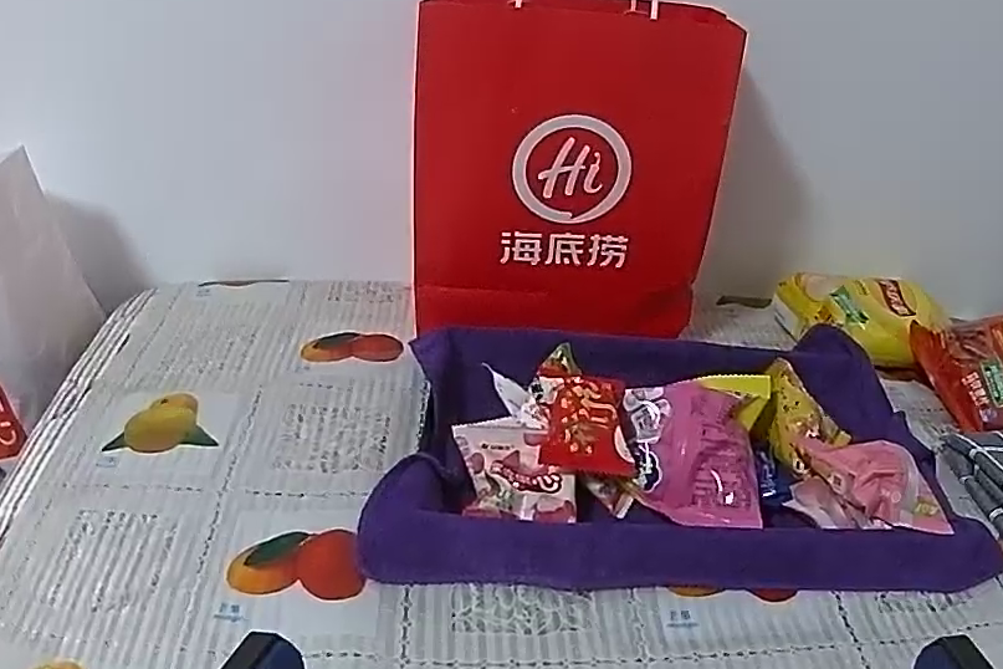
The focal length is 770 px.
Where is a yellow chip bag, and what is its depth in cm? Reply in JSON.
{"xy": [858, 311], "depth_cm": 64.4}
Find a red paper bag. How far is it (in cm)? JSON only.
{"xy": [576, 174], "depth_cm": 52.8}
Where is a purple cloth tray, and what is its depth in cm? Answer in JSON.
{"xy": [671, 566], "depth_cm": 41.3}
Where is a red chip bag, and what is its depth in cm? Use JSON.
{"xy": [1001, 373], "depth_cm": 59.7}
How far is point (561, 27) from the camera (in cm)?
46.0
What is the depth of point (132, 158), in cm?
56.1
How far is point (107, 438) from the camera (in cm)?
45.6
